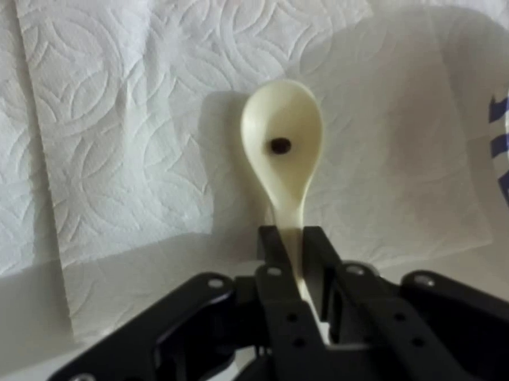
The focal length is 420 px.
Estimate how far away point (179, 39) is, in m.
0.191
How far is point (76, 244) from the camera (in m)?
0.177
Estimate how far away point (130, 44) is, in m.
0.189
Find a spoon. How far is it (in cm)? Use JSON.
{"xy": [287, 180], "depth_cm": 17.0}
